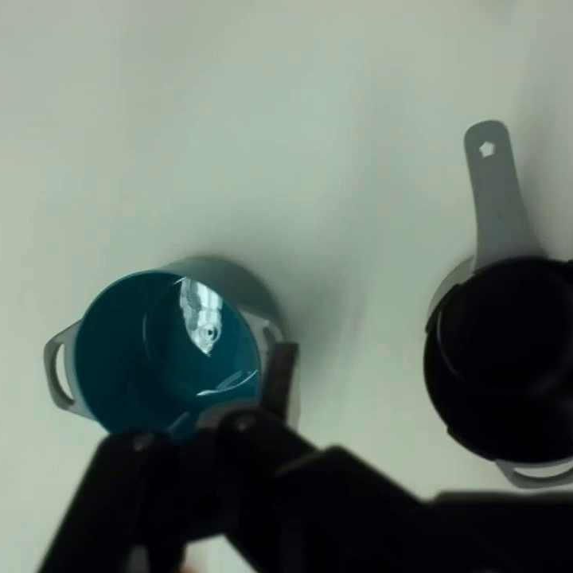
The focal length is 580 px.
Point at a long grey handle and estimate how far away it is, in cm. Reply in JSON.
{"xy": [507, 239], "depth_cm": 30.8}
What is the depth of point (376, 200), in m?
0.387
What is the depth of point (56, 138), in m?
0.408
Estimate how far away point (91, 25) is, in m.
0.390
